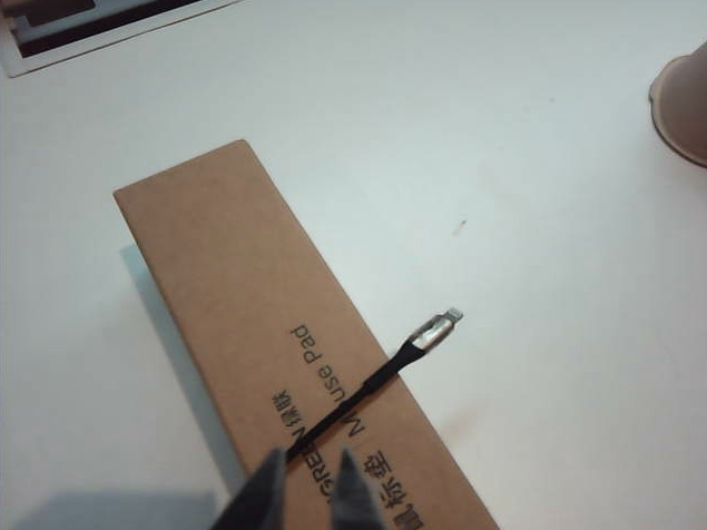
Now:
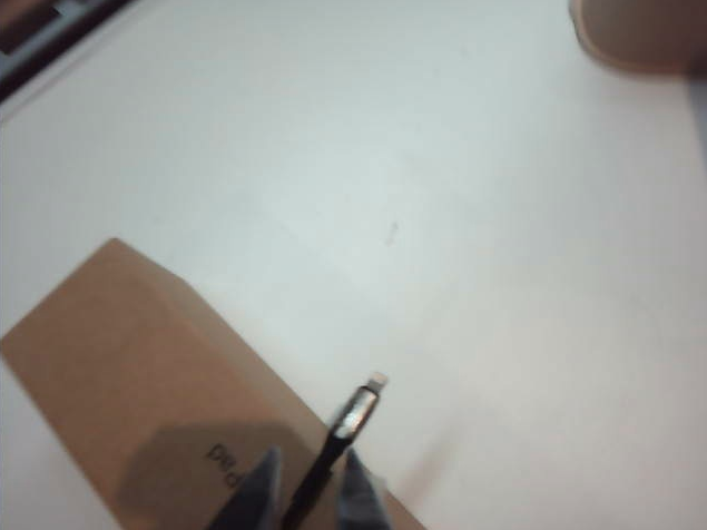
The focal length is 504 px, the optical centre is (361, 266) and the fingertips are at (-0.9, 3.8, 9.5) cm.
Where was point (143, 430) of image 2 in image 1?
[238, 295]
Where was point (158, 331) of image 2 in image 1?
[268, 222]
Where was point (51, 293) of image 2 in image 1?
[177, 166]
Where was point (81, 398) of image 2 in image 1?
[186, 253]
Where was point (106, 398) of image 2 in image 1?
[209, 260]
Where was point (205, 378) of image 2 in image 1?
[302, 269]
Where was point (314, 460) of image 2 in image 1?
[386, 361]
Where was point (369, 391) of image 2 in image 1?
[446, 318]
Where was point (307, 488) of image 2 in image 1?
[377, 380]
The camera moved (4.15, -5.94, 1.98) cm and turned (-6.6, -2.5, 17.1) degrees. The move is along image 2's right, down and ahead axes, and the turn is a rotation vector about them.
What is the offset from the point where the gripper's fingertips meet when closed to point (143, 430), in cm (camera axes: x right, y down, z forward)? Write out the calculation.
Match in image 1: (238, 295)
Lens distortion: small
With the camera's turn undone = (238, 295) rotated by (6.6, 2.5, -17.1) degrees = (266, 269)
Shift in y = 269 − 430 = -161 px
Pixels from centre = 269 − 266 = 3 px
Depth = (focal length × move down − pixels from centre × move ahead) ÷ shift = (504 × (-5.94) − 3 × 1.98) ÷ (-161) = (-2993.76 − 5.94) ÷ (-161) = -2999.7 ÷ (-161) = 18.6 cm
Right of the camera = (x − centre x) × depth ÷ focal length = (143 − 361) × 18.6 ÷ 504 = -8.0 cm
Down from the camera = (y − centre y) × depth ÷ focal length = (430 − 266) × 18.6 ÷ 504 = 6.1 cm
Offset = (right, down, depth) − fingertips = (-8.0, 6.1, 18.6) − (-0.9, 3.8, 9.5) = (-7.1, 2.3, 9.1) cm
If I closed now, would that point be between the fingertips? no
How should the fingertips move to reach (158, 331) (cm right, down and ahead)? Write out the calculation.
Match in image 1: (268, 222)
Lens distortion: small
With the camera's turn undone = (268, 222) rotated by (6.6, 2.5, -17.1) degrees = (272, 191)
Shift in y = 191 − 331 = -140 px
Pixels from centre = 191 − 266 = -75 px
Depth = (focal length × move down − pixels from centre × move ahead) ÷ shift = (504 × (-5.94) − (-75) × 1.98) ÷ (-140) = (-2993.76 − (-148.5)) ÷ (-140) = -2845.26 ÷ (-140) = 20.3 cm
Right of the camera = (x − centre x) × depth ÷ focal length = (158 − 361) × 20.3 ÷ 504 = -8.2 cm
Down from the camera = (y − centre y) × depth ÷ focal length = (331 − 266) × 20.3 ÷ 504 = 2.6 cm
Offset = (right, down, depth) − fingertips = (-8.2, 2.6, 20.3) − (-0.9, 3.8, 9.5) = (-7.3, -1.2, 10.8) cm
If I closed now, would that point be between the fingertips? no
